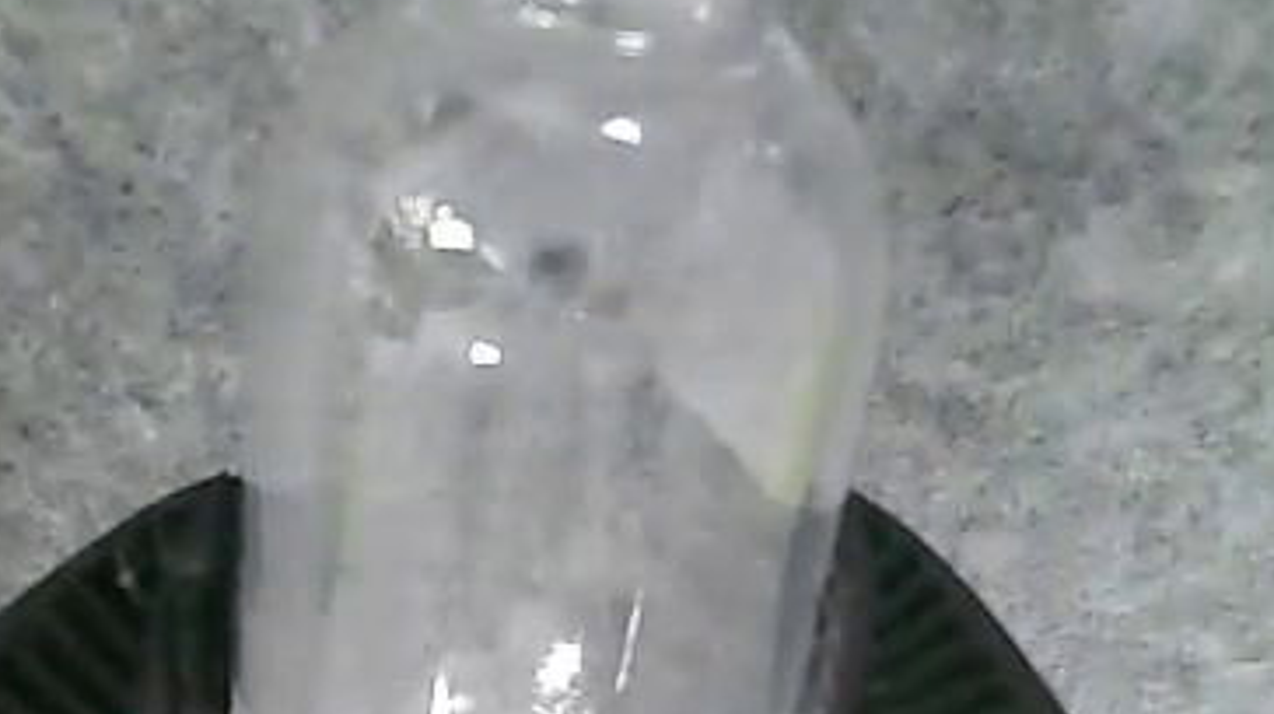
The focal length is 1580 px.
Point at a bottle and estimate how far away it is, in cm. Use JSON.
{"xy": [572, 264], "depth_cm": 13.2}
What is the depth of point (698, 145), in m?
0.13
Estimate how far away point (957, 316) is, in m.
0.15
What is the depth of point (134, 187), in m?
0.14
